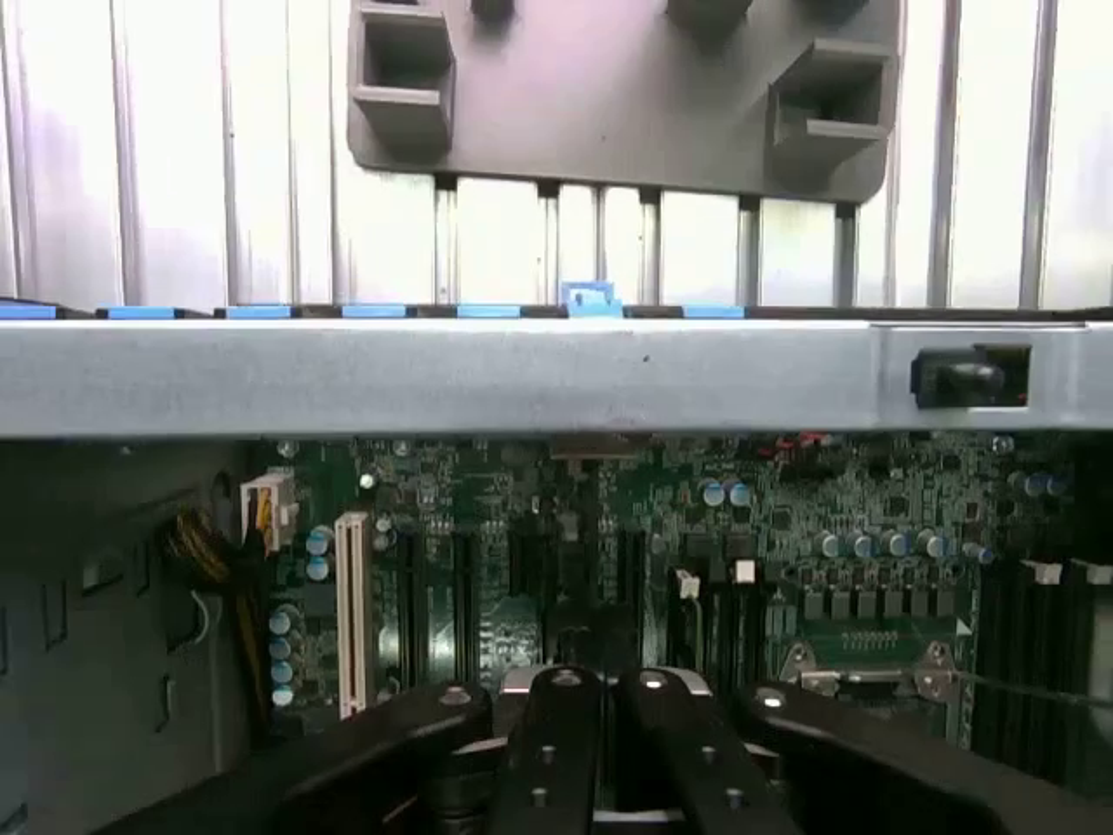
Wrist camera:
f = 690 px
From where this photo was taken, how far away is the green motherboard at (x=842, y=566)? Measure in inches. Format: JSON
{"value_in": 10.3}

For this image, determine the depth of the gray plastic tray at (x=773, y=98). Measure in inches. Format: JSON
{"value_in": 10.2}

